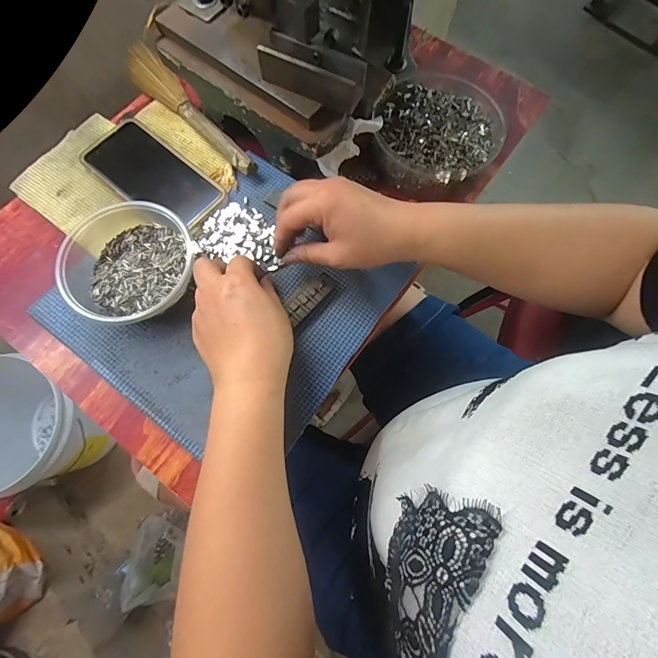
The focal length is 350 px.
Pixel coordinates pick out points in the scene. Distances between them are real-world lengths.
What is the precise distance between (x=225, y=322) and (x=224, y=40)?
0.282 meters

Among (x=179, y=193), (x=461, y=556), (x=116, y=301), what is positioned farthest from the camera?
(x=179, y=193)

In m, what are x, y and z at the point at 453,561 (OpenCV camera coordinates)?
(0.060, 0.111, 0.168)

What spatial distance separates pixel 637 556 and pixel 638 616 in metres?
0.022

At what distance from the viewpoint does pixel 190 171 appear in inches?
14.62

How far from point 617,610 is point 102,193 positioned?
0.495 meters

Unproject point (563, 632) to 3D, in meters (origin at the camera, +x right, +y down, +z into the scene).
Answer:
(0.090, 0.116, 0.134)

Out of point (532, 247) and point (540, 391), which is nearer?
point (540, 391)

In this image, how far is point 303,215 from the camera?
28.2 cm

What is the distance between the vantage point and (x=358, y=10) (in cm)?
33.9

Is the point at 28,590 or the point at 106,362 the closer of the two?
the point at 106,362

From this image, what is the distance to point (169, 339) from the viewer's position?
33.2 cm

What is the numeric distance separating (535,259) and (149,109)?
448 millimetres

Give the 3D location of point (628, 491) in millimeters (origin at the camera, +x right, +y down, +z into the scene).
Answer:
(135, 73, 158)

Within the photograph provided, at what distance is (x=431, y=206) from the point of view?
295 mm

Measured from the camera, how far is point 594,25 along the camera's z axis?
167.4 cm

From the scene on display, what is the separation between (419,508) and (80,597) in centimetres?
91.6

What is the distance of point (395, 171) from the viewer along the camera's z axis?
0.373 meters

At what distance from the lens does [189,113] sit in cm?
39.3

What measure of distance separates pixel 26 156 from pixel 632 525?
0.792 m

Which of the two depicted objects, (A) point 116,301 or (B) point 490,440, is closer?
(B) point 490,440

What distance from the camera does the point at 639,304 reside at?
0.273 metres

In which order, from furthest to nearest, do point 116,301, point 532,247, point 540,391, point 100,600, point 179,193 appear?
point 100,600 > point 179,193 > point 116,301 > point 532,247 > point 540,391
